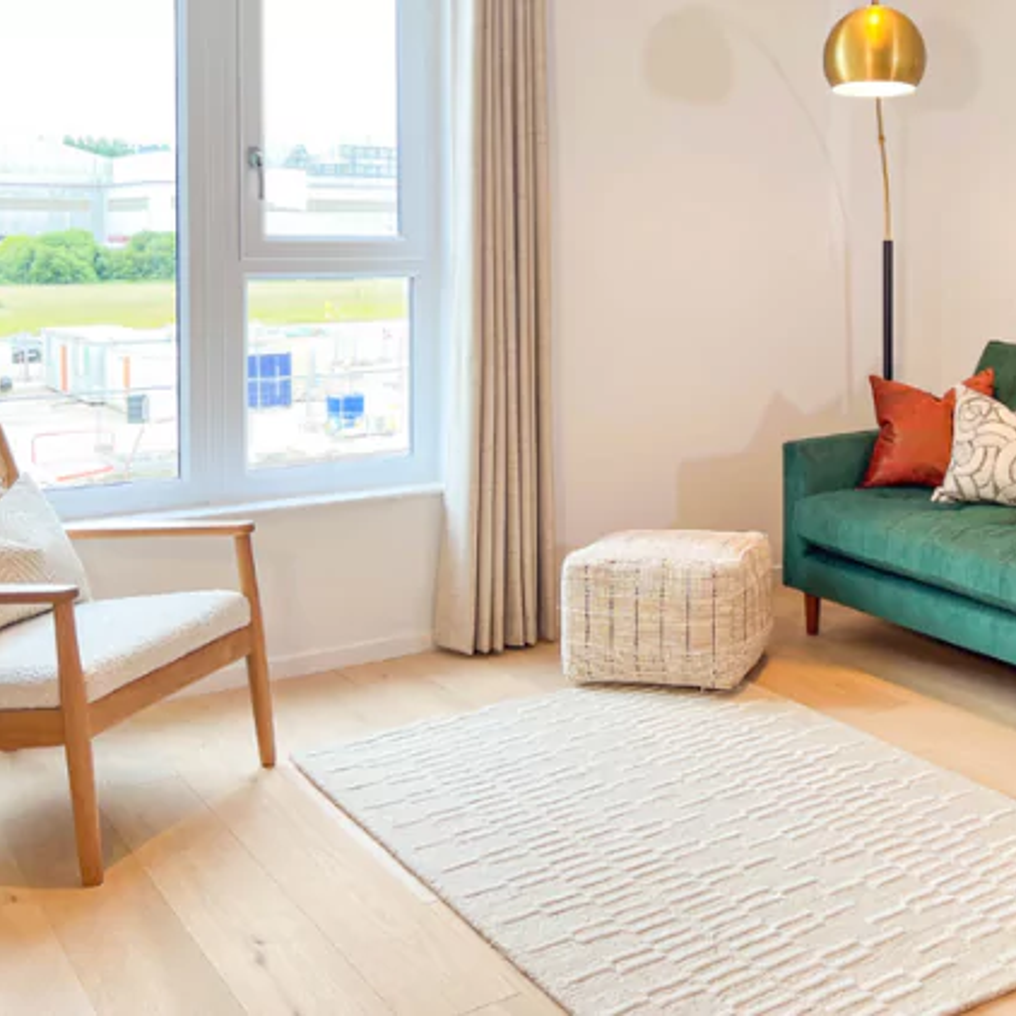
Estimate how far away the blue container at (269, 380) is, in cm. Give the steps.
Opposite edges: (269, 352), (269, 408)
Actual size: about 15.6 cm
Size in the image = 408 - 352 = 56 px
Focal length: about 1600 px
Distance from the camera = focal length * actual size / size in the image = 1600 * 15.6 / 56 = 445.7 cm
